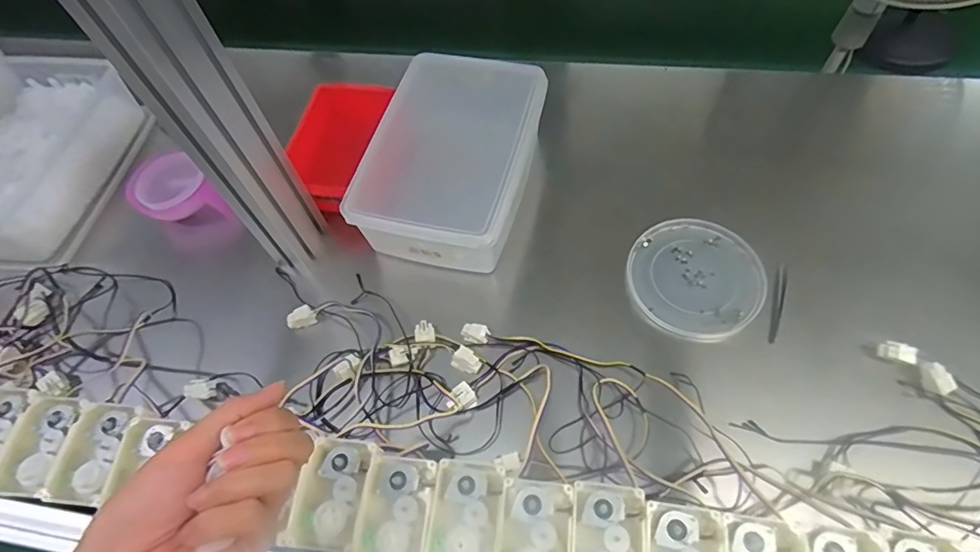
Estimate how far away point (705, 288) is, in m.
0.610
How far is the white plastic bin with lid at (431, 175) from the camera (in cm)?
66.0
